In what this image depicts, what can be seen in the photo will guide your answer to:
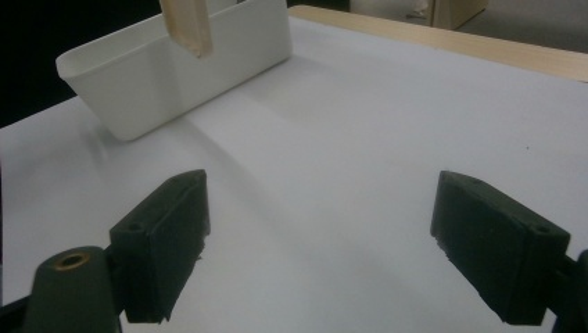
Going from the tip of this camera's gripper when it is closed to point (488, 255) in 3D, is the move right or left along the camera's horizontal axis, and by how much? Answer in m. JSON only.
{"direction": "right", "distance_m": 0.039}

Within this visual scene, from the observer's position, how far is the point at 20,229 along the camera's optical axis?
0.952 ft

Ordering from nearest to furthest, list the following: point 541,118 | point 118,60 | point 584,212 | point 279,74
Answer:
point 584,212, point 541,118, point 118,60, point 279,74

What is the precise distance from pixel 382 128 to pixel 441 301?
0.539 feet

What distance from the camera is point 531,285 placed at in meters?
0.066

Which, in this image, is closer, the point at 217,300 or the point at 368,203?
the point at 217,300

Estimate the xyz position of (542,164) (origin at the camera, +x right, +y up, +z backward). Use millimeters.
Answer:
(188, 1, -226)

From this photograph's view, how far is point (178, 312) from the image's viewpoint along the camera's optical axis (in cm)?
20.2

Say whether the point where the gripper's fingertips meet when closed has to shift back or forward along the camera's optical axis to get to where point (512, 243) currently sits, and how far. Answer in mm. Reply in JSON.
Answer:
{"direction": "back", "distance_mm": 46}

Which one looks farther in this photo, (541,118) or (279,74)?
(279,74)

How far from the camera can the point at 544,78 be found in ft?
0.965

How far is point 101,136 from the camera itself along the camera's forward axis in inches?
15.03

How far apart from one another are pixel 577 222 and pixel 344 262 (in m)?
0.150

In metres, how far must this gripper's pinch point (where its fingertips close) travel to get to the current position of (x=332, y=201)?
0.134

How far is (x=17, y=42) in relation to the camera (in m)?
0.478

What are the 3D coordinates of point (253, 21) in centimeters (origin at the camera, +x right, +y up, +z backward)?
(-5.0, 17.9, -37.2)

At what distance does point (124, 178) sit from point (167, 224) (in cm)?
28.8

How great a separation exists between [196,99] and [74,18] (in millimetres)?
323

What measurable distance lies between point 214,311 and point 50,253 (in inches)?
6.81

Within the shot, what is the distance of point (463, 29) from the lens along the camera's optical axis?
181.6cm

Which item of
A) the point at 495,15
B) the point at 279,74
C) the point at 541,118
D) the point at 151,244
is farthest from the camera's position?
the point at 495,15

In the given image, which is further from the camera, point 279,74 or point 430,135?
point 279,74

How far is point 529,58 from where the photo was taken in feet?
1.170

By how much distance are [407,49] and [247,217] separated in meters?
0.303

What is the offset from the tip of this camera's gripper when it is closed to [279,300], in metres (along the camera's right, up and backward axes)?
(-0.018, -0.080, -0.082)

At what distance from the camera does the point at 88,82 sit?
302 mm

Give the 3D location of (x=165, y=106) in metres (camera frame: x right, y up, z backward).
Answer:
(-0.153, 0.072, -0.360)
